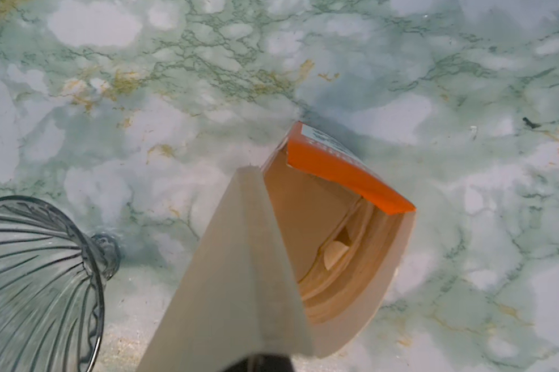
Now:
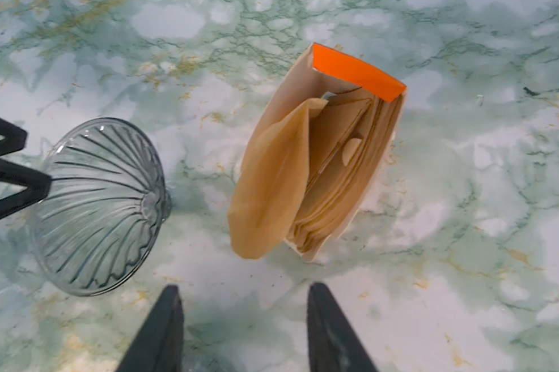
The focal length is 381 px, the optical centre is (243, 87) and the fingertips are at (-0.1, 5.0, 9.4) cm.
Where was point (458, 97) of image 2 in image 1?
[449, 128]
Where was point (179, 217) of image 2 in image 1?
[130, 270]
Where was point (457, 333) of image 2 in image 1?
out of view
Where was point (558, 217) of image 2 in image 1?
[552, 268]
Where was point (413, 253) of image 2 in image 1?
[396, 308]
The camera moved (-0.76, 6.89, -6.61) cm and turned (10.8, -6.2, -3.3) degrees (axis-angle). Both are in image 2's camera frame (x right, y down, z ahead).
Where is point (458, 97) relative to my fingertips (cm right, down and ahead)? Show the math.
Match in image 1: (449, 128)
Lens distortion: small
Without the rotation = (449, 128) rotated by (-10.8, 6.2, 3.3) degrees = (512, 224)
Disparity in y = 224 − 97 = 127 px
Pixels from centre = 224 − 87 = 137 px
Depth = (focal length × move down − pixels from centre × move ahead) ÷ disparity = (381 × 6.89 − 137 × (-6.61)) ÷ 127 = (2625.09 − (-905.57)) ÷ 127 = 3530.66 ÷ 127 = 27.8 cm
Right of the camera ≈ 15.5 cm
Down from the camera ≈ 0.6 cm
Offset = (right, down, depth) − fingertips = (15.5, 0.6, 27.8) − (-0.1, 5.0, 9.4) = (15.6, -4.4, 18.4) cm
Would closing now pinch that exact spot? no
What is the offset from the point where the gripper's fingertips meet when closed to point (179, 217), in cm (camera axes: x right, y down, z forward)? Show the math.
Match in image 1: (130, 270)
Lens distortion: small
Without the rotation = (130, 270) rotated by (-10.8, 6.2, 3.3) degrees = (150, 355)
Disparity in y = 355 − 217 = 138 px
Pixels from centre = 355 − 87 = 268 px
Depth = (focal length × move down − pixels from centre × move ahead) ÷ disparity = (381 × 6.89 − 268 × (-6.61)) ÷ 138 = (2625.09 − (-1771.48)) ÷ 138 = 4396.57 ÷ 138 = 31.9 cm
Right of the camera ≈ -5.4 cm
Down from the camera ≈ 10.3 cm
Offset = (right, down, depth) − fingertips = (-5.4, 10.3, 31.9) − (-0.1, 5.0, 9.4) = (-5.3, 5.3, 22.5) cm
Would closing now pinch that exact spot? no
